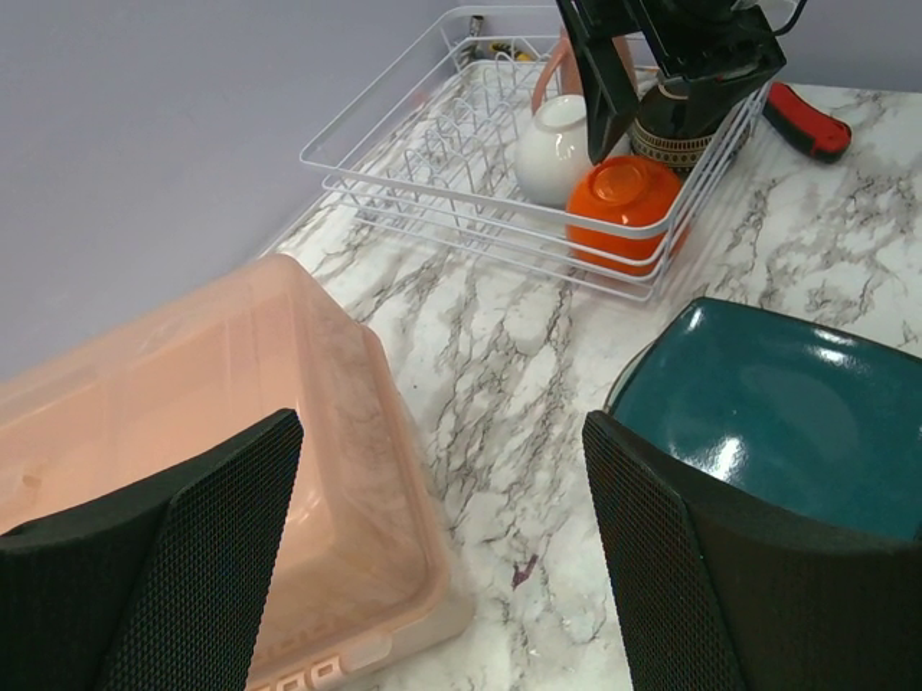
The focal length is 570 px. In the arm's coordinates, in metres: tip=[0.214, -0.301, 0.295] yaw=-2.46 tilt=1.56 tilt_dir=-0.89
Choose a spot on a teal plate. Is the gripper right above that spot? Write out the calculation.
Teal plate: at (795, 411)
Going straight down, the gripper lands at: (590, 647)
Error right in the image ≈ 0.157 m
Error up in the image ≈ 0.122 m
Image right, in the arm's axes = (cos(yaw), sin(yaw)) = (cos(-2.46), sin(-2.46)) = (-0.777, -0.630)
Image up, in the arm's axes = (-sin(yaw), cos(yaw)) = (0.630, -0.777)
Move = error right × image right + error up × image up = 0.157 × (-0.777, -0.630) + 0.122 × (0.630, -0.777) = (-0.045, -0.194) m
Goal = tip + move = (0.214, -0.301) + (-0.045, -0.194) = (0.169, -0.495) m
Distance to move = √((-0.045)² + (-0.194)²) = 0.199 m
Lined up (within 0.02 m)? 0.199 ≥ 0.02, so no
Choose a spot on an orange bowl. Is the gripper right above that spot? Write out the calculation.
Orange bowl: at (631, 190)
Going straight down, the gripper lands at: (590, 647)
Error right in the image ≈ 0.092 m
Error up in the image ≈ 0.310 m
Image right, in the arm's axes = (cos(yaw), sin(yaw)) = (cos(-2.46), sin(-2.46)) = (-0.777, -0.630)
Image up, in the arm's axes = (-sin(yaw), cos(yaw)) = (0.630, -0.777)
Move = error right × image right + error up × image up = 0.092 × (-0.777, -0.630) + 0.310 × (0.630, -0.777) = (0.124, -0.299) m
Goal = tip + move = (0.214, -0.301) + (0.124, -0.299) = (0.338, -0.600) m
Distance to move = √(0.124² + (-0.299)²) = 0.324 m
Lined up (within 0.02 m)? 0.324 ≥ 0.02, so no
